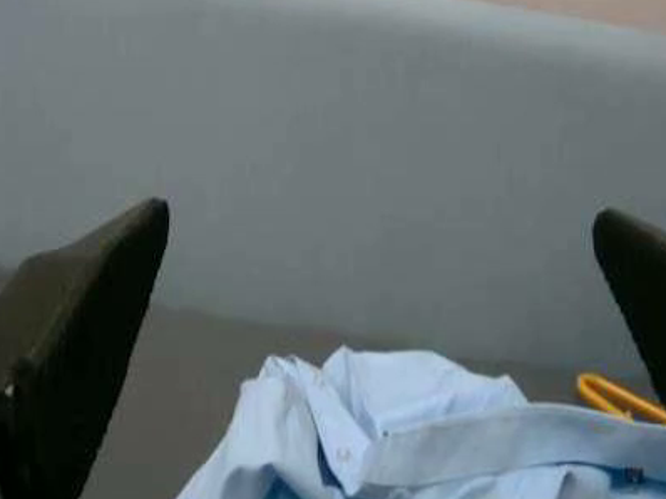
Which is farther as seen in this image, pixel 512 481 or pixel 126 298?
pixel 512 481

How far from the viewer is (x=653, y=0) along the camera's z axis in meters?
0.824

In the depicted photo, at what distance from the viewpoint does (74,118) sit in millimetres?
767

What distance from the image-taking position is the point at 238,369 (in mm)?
681

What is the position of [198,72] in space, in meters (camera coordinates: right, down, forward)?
(-0.185, -0.181, 0.745)

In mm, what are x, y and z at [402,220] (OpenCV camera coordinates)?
(99, -31, 782)

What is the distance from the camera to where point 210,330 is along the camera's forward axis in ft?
2.501

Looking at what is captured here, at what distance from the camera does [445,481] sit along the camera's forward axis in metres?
0.430

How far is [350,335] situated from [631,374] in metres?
0.428

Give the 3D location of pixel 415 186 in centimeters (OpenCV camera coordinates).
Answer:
(11.6, -6.6, 77.0)

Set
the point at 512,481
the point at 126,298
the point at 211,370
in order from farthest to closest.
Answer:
the point at 211,370
the point at 512,481
the point at 126,298

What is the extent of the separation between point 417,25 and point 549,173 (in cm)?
24.0

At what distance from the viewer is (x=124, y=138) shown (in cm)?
77.0

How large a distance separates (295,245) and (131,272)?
0.687m

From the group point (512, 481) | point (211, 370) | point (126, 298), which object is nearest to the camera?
point (126, 298)

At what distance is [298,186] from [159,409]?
305 millimetres

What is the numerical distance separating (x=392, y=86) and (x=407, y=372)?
0.315 meters

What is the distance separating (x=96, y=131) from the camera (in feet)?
2.525

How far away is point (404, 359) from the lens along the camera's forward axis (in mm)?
586

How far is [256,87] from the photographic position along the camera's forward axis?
2.449ft

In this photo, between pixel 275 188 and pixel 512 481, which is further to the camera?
pixel 275 188

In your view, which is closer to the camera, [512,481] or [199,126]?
[512,481]

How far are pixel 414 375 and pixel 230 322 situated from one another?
0.336m
